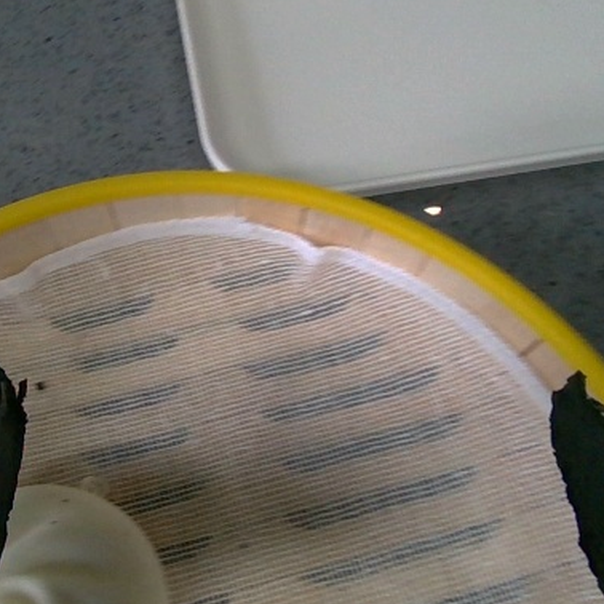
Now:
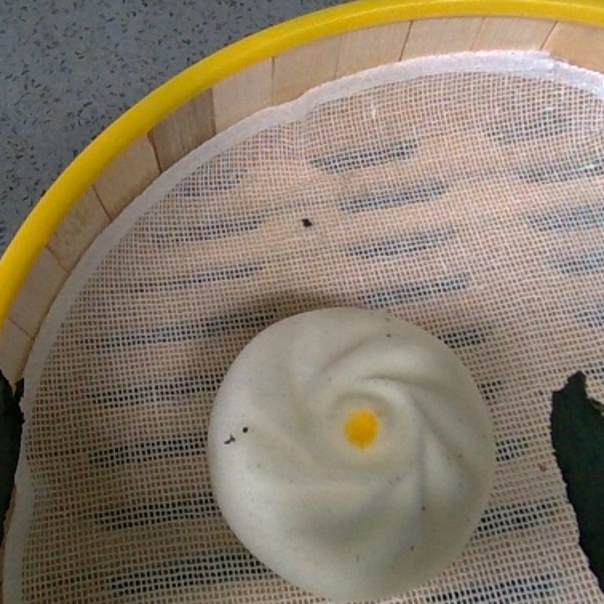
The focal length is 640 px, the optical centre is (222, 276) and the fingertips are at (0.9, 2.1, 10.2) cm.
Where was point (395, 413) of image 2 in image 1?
out of view
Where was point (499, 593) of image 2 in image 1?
out of view
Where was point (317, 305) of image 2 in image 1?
[42, 471]
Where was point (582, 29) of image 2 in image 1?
[262, 202]
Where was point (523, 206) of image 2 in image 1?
[242, 357]
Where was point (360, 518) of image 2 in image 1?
out of view
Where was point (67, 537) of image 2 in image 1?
out of view
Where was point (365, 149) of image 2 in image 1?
[100, 308]
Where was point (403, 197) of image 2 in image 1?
[132, 354]
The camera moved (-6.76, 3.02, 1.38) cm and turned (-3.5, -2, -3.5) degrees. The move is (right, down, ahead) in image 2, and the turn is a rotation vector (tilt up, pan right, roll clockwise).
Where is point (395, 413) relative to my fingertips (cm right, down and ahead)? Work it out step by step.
Same point in image 1: out of view, so can't triangulate
Depth by eye: about 11.5 cm
Right of the camera = (x - centre x) * depth / focal length = (395 - 222) * 11.5 / 640 = 3.1 cm
Down from the camera = (y - centre y) * depth / focal length = (413 - 276) * 11.5 / 640 = 2.5 cm
From the fingertips = (right, down, depth) - fingertips = (3.1, 2.5, 11.5) - (0.9, 2.1, 10.2) = (2.2, 0.4, 1.3) cm
Between the fingers? maybe
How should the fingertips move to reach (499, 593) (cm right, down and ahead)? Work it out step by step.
Same point in image 1: out of view, so can't triangulate
Depth by eye: about 13.3 cm
Right of the camera = (x - centre x) * depth / focal length = (499 - 222) * 13.3 / 640 = 5.8 cm
Down from the camera = (y - centre y) * depth / focal length = (593 - 276) * 13.3 / 640 = 6.6 cm
From the fingertips = (right, down, depth) - fingertips = (5.8, 6.6, 13.3) - (0.9, 2.1, 10.2) = (4.9, 4.5, 3.1) cm
Between the fingers? no
